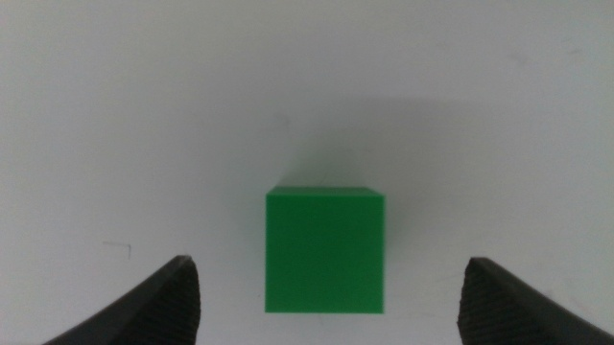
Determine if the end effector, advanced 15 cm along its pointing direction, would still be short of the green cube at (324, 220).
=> no
